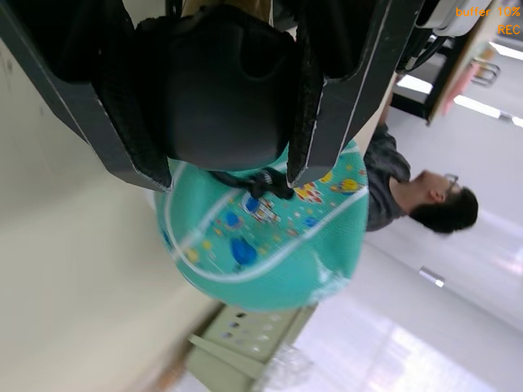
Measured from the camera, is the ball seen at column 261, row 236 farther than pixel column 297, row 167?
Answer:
yes
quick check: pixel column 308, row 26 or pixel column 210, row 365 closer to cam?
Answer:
pixel column 308, row 26
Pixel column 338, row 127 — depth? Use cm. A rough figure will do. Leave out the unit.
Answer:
6
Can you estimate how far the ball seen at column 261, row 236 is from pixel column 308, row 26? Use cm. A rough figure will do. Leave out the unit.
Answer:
16
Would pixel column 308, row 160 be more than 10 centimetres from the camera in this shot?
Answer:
no
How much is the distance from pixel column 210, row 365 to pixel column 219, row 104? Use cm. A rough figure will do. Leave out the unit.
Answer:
47
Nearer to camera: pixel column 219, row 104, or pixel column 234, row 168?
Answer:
pixel column 219, row 104
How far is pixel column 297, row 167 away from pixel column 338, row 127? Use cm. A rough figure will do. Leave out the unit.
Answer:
2
